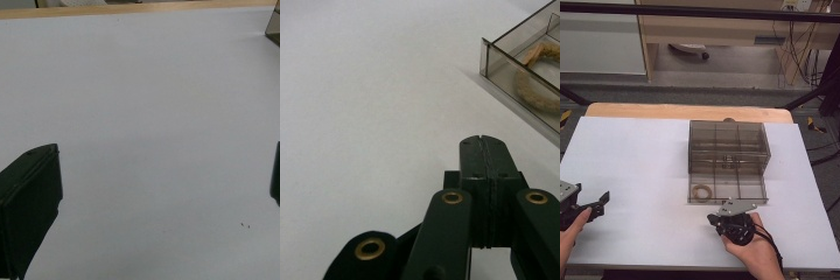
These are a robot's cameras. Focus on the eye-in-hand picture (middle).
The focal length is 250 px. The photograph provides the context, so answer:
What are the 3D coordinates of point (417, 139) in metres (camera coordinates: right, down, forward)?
(-0.001, 0.000, 0.155)

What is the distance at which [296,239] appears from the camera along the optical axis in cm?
13.5

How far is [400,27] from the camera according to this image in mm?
212

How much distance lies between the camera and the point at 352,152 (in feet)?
0.514

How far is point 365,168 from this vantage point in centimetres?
15.0

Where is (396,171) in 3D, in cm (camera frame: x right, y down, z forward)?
(-1.3, 1.7, 14.6)

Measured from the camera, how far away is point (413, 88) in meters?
0.176

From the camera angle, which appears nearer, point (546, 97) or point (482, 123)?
point (546, 97)

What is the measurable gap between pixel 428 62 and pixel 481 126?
0.067m

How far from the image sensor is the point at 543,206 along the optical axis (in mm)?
62

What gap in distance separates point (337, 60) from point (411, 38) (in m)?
0.058

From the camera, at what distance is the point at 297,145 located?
0.542 ft

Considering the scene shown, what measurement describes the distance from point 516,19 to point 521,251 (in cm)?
19.5

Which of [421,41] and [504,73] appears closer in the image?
[504,73]

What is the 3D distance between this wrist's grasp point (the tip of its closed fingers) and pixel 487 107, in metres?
0.059

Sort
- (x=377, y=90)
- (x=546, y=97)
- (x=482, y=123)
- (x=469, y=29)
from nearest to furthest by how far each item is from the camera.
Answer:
(x=546, y=97) → (x=482, y=123) → (x=377, y=90) → (x=469, y=29)

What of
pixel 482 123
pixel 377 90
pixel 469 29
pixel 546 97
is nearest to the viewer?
pixel 546 97

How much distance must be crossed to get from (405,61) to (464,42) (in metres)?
0.048

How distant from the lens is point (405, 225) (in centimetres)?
13.0

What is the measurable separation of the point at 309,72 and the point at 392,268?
0.178 m

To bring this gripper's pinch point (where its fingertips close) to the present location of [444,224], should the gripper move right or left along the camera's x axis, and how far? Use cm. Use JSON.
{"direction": "left", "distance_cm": 2.0}

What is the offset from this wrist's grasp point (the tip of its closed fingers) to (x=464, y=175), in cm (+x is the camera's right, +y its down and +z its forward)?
(-1.2, 0.4, -3.4)

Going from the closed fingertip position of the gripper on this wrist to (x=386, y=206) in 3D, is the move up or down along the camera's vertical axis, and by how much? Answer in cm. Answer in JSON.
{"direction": "down", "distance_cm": 2.8}

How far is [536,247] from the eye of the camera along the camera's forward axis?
0.053 metres

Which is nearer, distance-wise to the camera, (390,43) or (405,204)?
(405,204)

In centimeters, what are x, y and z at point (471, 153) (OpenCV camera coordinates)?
(1.8, 0.5, 8.8)
